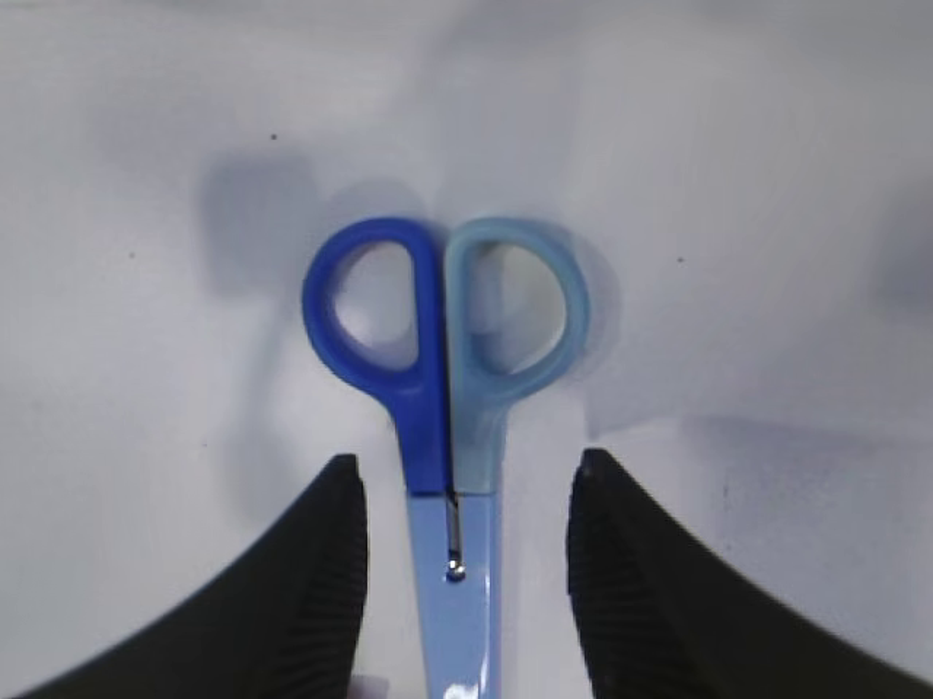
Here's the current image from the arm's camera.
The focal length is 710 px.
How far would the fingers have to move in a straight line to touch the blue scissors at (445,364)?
Something like 2.4 cm.
